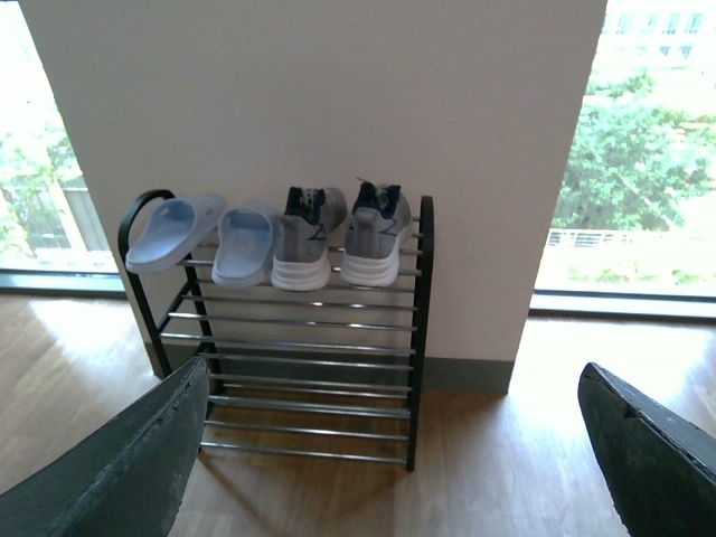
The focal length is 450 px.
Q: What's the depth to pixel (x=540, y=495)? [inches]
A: Roughly 33.5 inches from the viewpoint.
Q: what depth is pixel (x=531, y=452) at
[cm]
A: Its depth is about 92.2 centimeters.
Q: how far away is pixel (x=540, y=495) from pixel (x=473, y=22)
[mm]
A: 828 millimeters or so.
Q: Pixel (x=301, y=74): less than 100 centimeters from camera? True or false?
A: True
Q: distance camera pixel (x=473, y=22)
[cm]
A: Depth: 58.2 centimeters.
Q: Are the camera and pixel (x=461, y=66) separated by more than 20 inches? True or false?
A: True
